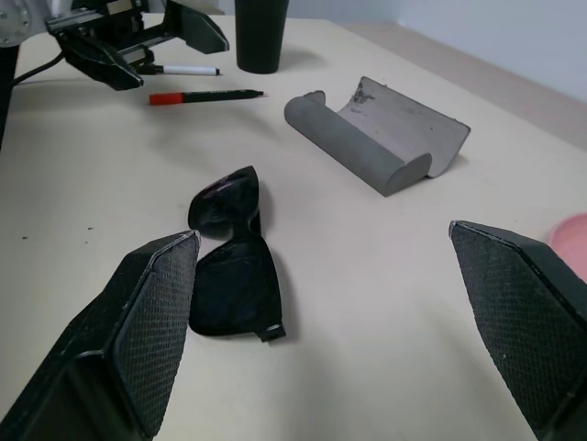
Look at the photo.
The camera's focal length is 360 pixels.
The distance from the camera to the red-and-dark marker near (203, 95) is 0.41 m.
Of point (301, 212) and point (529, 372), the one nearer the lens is point (529, 372).
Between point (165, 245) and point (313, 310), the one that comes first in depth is point (165, 245).
